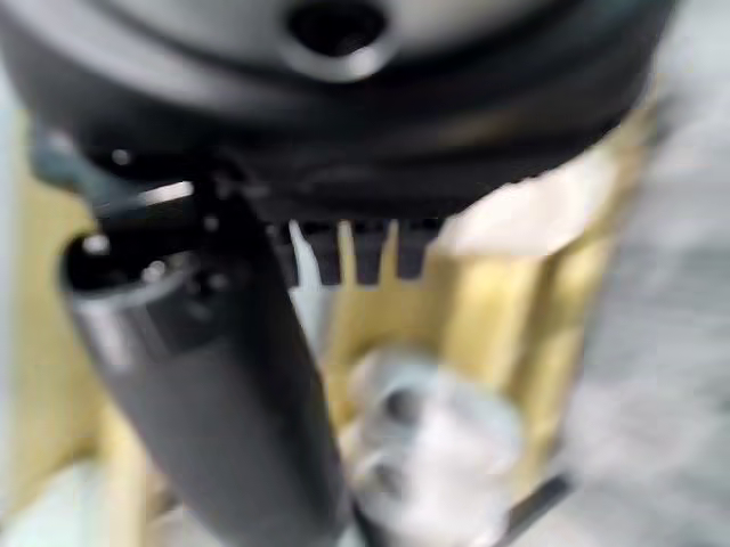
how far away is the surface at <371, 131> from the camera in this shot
4.8 cm.

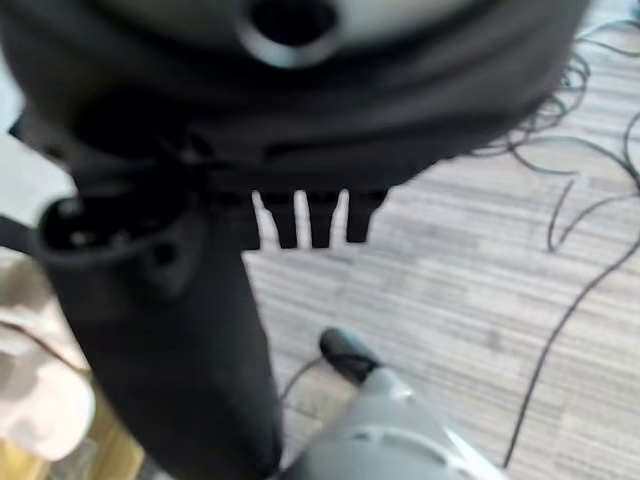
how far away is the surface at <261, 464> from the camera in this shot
12.0 cm.

